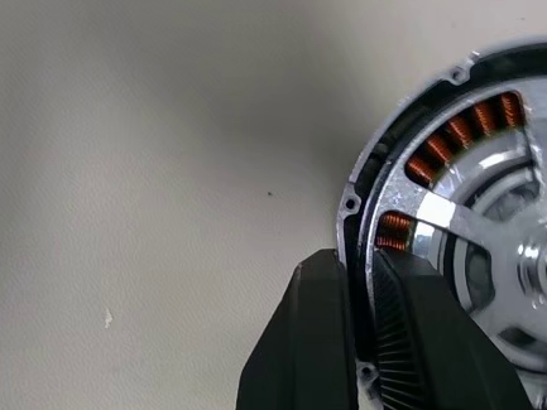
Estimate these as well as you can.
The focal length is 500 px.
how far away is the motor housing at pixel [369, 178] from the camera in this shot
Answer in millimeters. 95 millimeters or so.
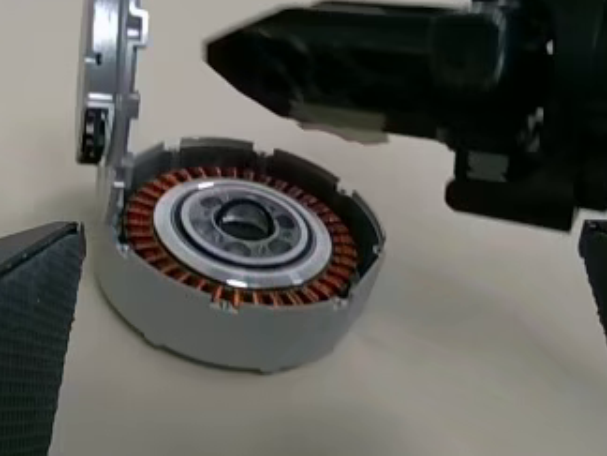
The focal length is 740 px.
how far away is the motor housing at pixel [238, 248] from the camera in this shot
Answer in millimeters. 229 millimeters or so.
